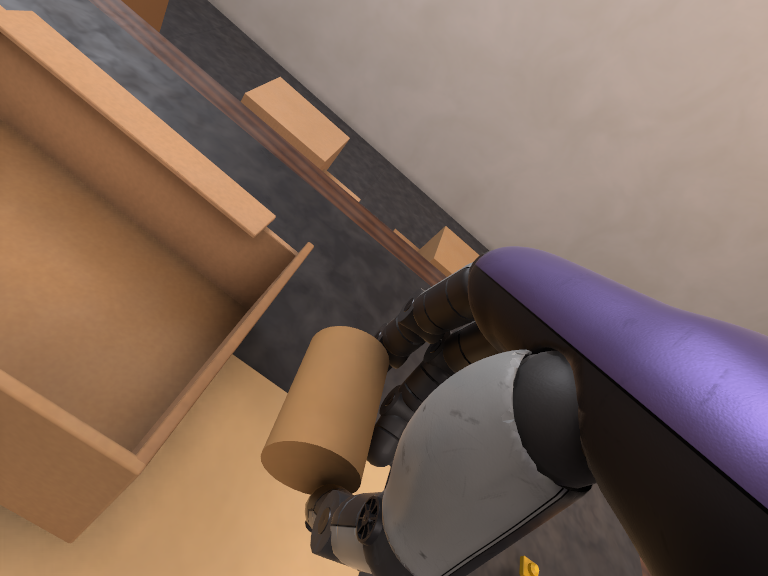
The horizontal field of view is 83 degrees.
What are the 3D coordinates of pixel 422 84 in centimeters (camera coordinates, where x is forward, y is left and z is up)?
(222.8, -19.8, 104.9)

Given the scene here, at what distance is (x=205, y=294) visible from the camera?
47.2 cm

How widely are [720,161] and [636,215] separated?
417 mm

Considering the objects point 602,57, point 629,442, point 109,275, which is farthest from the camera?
point 602,57

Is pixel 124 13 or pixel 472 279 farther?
pixel 124 13

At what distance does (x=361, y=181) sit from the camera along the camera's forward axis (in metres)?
2.23

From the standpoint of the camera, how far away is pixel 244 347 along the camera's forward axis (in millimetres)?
481

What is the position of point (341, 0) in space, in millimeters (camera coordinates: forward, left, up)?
(2106, 207, 1401)

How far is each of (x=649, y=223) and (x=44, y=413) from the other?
8.755 feet

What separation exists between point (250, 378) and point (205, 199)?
0.615 ft

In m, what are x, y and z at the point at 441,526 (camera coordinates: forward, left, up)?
(0.135, -0.018, -0.074)

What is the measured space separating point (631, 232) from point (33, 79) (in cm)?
259.3

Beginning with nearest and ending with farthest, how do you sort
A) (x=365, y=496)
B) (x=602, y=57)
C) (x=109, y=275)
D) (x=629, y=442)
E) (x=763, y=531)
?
(x=763, y=531) → (x=629, y=442) → (x=365, y=496) → (x=109, y=275) → (x=602, y=57)

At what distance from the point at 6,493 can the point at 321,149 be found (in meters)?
1.32

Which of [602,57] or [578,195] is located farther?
[578,195]

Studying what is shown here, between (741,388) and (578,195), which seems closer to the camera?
(741,388)

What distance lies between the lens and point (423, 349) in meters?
0.66

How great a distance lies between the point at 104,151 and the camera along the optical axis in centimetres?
42.8

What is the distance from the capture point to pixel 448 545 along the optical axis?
13.6 centimetres

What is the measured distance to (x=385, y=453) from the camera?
28.6cm

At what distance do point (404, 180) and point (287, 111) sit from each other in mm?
1162

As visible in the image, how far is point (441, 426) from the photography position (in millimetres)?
133

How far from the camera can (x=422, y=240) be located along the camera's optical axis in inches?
89.66
